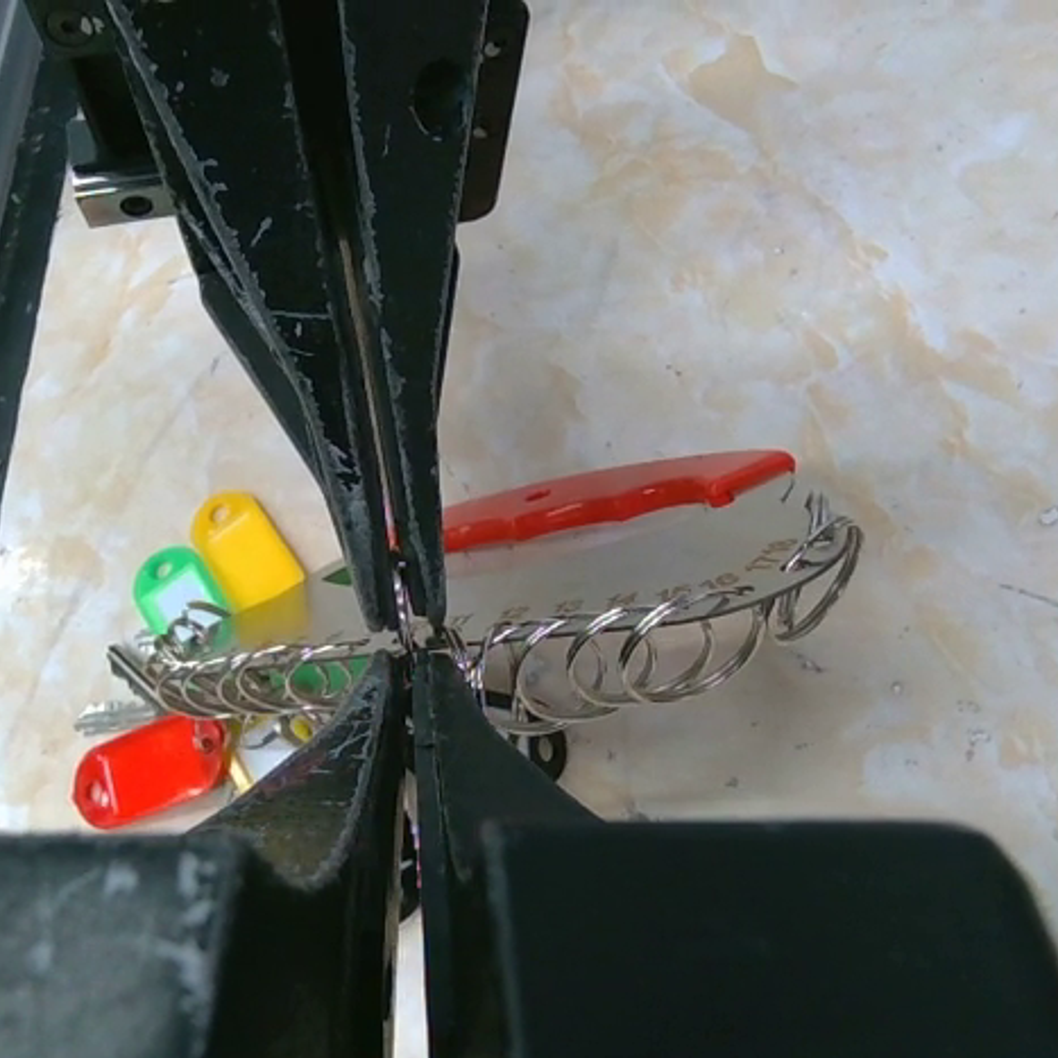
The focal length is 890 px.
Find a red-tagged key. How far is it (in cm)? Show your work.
Location: (159, 764)
Edge pixels: (134, 731), (165, 806)
Span in the image = sqrt((165 - 134)**2 + (806 - 731)**2) = 81 px
Physical span ~ 2.1 cm
Depth = focal length * physical span / span in the image = 890 * 2.1 / 81 = 23.1 cm
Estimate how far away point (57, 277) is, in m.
0.313
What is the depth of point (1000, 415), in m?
0.222
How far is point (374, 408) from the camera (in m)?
0.134
